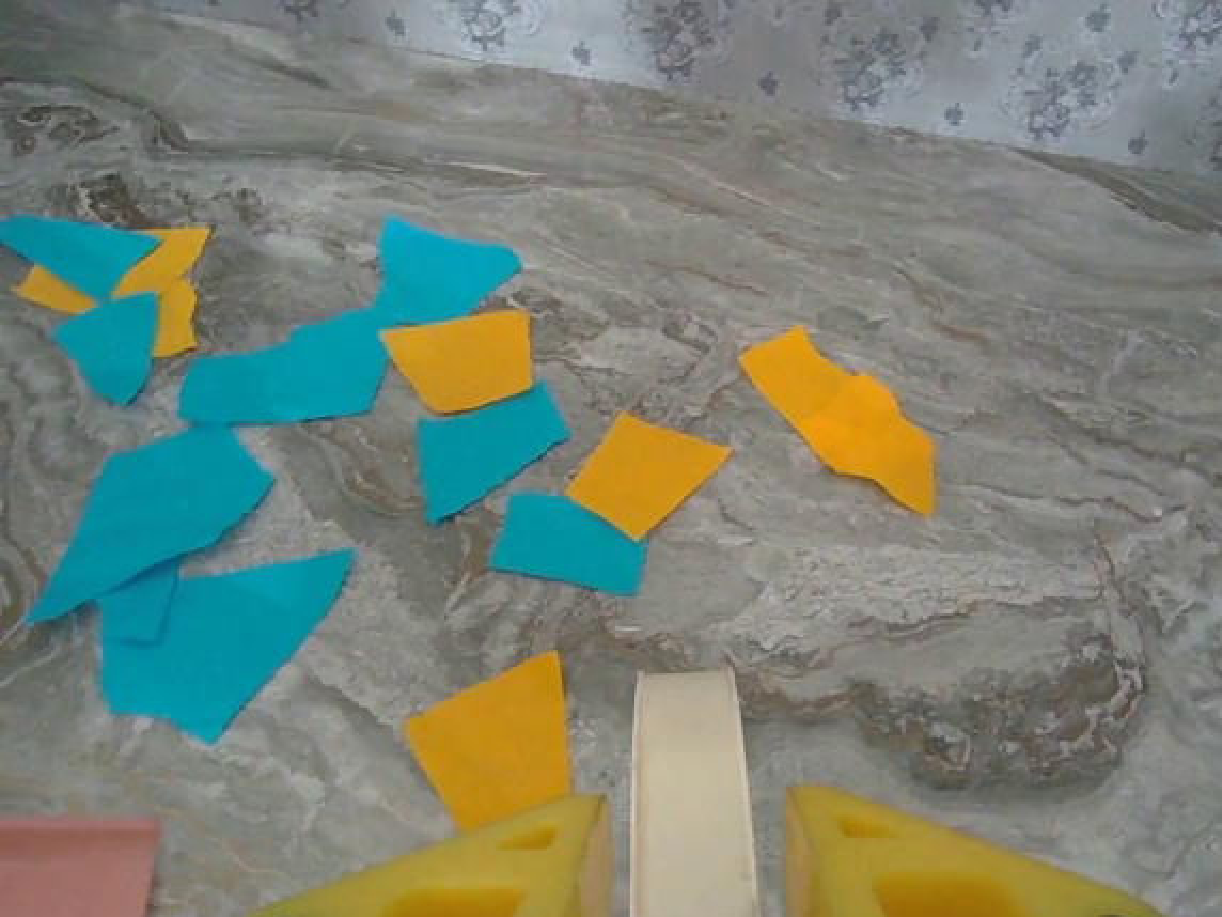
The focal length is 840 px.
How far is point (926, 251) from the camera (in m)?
0.452
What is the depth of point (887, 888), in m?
0.069
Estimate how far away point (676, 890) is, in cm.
8.0
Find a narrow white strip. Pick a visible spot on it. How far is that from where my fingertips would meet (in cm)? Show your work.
Where the fingertips would meet: at (695, 830), depth ≈ 9.3 cm
Narrow white strip: at (695, 886), depth ≈ 8.1 cm
Ahead = object depth − fingertip depth = 8.1 − 9.3 = -1.2 cm
Right of the fingertips ≈ 0.0 cm
Down from the fingertips ≈ 0.1 cm
Total distance = √(ahead² + right² + down²) = √((-1.2)² + 0.0² + 0.1²) = 1.2 cm
